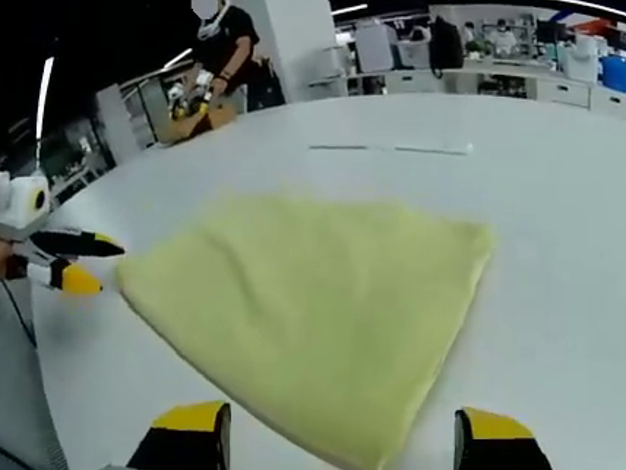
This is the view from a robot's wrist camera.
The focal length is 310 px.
i need the depth for the spot at pixel (536, 308)
(Unit: meters)
Answer:
0.166
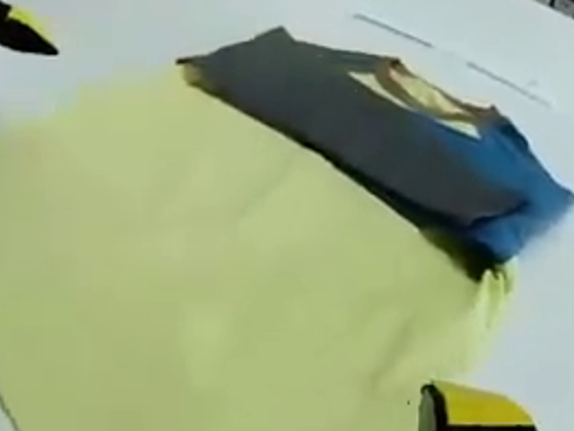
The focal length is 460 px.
i need the depth for the spot at pixel (360, 344)
(Unit: meters)
Answer:
0.217
